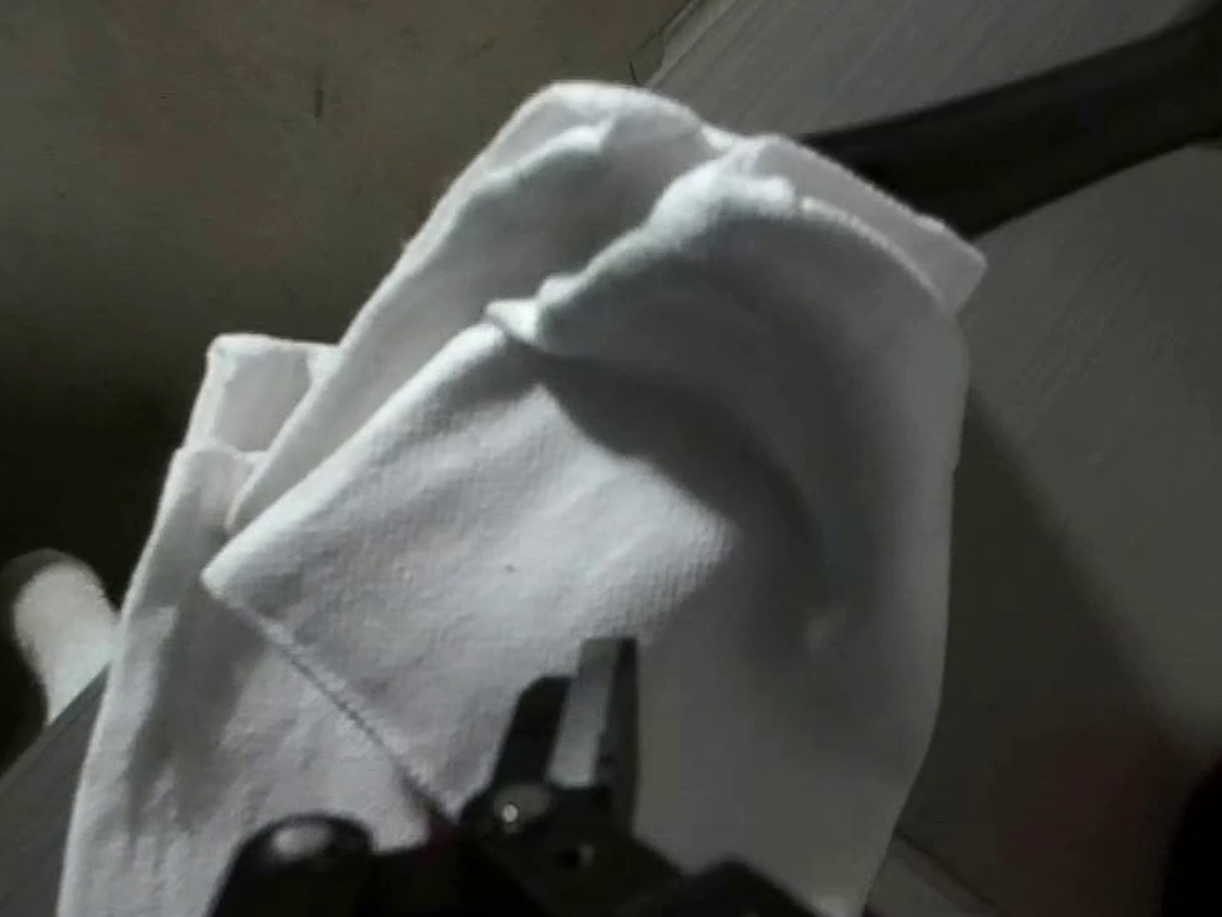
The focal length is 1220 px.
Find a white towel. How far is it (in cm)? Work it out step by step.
Pixel: (618, 434)
Endpoints: (145, 554), (941, 636)
Span in the image = √((941 − 145)² + (636 − 554)²) = 800 px
Real span ≈ 15.0 cm
Depth = focal length × real span ÷ span in the image = 1220 × 15.0 ÷ 800 = 22.9 cm
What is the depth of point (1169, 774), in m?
0.352
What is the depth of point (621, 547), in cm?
21.5
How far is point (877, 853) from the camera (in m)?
0.273
